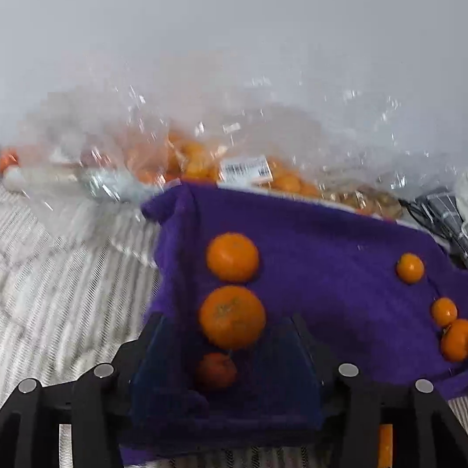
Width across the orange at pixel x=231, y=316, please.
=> About 39 mm, judging by the image.
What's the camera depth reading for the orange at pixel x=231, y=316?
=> The camera is 154 mm from the orange at pixel x=231, y=316.
